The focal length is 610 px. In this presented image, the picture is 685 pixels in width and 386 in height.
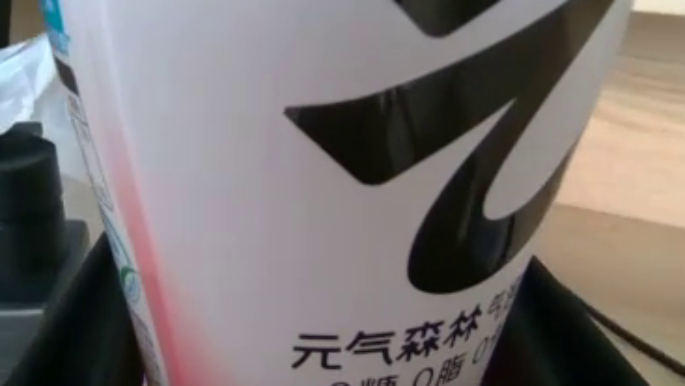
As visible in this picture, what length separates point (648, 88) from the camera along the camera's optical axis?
464mm

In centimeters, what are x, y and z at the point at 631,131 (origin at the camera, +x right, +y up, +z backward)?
(20.8, 4.4, -47.9)

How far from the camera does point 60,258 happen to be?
0.575 feet

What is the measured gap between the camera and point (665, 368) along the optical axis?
1.106ft

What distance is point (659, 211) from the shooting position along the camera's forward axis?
505 millimetres

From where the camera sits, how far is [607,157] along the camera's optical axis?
0.49 meters

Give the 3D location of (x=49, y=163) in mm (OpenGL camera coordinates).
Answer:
(-84, 9, -165)

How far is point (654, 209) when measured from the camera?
50.5 cm

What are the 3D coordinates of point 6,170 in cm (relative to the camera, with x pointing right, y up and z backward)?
(-9.1, 0.6, -15.5)

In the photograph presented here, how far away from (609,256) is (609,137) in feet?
0.33

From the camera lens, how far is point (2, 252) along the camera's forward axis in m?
0.16

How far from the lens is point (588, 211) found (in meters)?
0.51

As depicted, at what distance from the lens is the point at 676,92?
46.0cm
